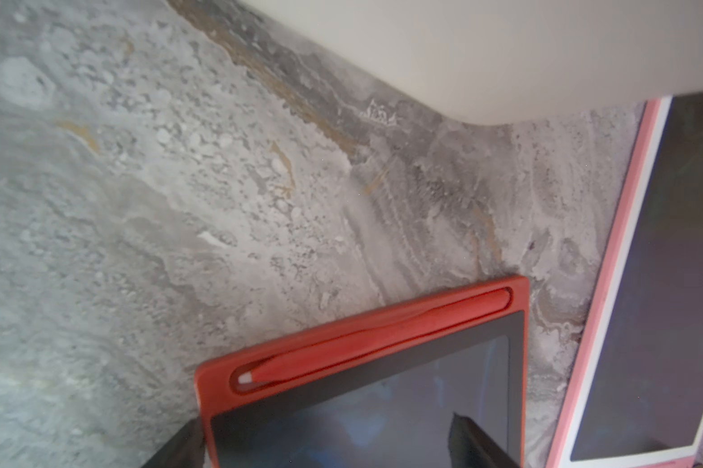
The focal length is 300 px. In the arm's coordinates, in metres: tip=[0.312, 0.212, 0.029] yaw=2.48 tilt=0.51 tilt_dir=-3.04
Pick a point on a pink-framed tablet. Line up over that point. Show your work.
Pink-framed tablet: at (679, 259)
Where the gripper would land: (312, 411)
Gap right in the image ~ 0.242 m
Gap up in the image ~ 0.044 m
Image right, in the arm's axes = (cos(yaw), sin(yaw)) = (cos(2.48), sin(2.48)) = (-0.789, 0.614)
Image up, in the arm's axes = (-sin(yaw), cos(yaw)) = (-0.614, -0.789)
Move = gap right * image right + gap up * image up = 0.242 * (-0.789, 0.614) + 0.044 * (-0.614, -0.789) = (-0.218, 0.114) m
New position = tip + move = (0.312, 0.212) + (-0.218, 0.114) = (0.094, 0.326) m
Distance to move = sqrt((-0.218)**2 + 0.114**2) = 0.246 m
Lined up to begin with (within 0.02 m)? 0.246 >= 0.02, so no
